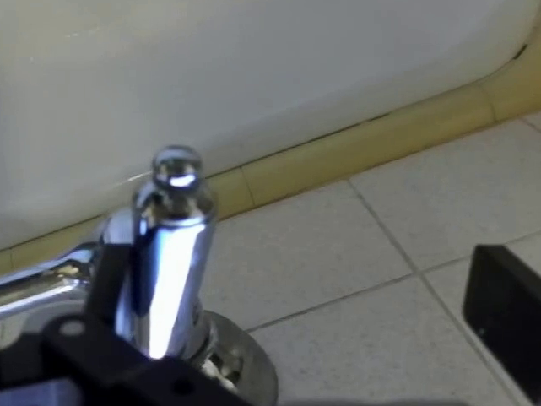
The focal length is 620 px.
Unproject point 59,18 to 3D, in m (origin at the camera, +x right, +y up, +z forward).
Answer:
(-0.159, 0.140, 0.451)

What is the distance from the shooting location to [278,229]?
1.177 feet

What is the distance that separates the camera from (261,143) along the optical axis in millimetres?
390

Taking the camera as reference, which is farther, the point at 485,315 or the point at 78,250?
the point at 78,250

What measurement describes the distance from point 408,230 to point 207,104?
0.510 ft

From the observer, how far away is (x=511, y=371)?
5.79 inches

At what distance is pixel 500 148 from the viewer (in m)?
0.377

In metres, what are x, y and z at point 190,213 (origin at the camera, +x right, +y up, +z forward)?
(-0.019, -0.003, 0.144)

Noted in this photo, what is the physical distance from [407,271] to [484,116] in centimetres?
13.3

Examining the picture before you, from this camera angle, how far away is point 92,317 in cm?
11.5

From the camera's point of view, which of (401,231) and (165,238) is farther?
(401,231)

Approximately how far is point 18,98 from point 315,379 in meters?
0.312

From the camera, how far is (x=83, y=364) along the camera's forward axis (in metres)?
0.100

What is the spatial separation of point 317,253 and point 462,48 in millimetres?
164

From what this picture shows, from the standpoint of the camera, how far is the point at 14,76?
0.456 m

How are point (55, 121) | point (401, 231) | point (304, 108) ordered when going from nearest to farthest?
point (401, 231) < point (304, 108) < point (55, 121)

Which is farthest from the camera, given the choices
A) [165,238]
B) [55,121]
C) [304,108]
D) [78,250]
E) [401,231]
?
[55,121]

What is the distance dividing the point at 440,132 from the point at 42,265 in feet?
0.866

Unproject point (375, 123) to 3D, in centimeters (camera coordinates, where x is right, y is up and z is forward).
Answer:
(6.3, 4.9, 39.5)

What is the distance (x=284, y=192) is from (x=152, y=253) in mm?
238

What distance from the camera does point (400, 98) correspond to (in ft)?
1.305

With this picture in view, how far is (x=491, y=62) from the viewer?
1.311 feet

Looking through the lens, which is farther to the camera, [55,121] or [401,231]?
[55,121]
